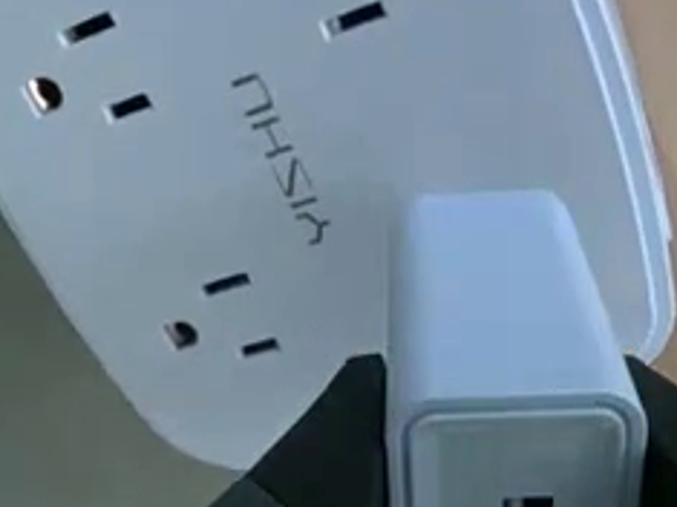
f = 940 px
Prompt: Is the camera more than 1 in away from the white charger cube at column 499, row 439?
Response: Yes.

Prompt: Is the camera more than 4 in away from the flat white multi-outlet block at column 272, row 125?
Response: Yes.

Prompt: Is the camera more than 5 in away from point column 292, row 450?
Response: No.

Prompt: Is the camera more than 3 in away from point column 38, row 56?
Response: Yes.

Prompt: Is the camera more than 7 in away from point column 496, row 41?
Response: No.

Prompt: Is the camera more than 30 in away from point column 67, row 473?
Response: Yes.

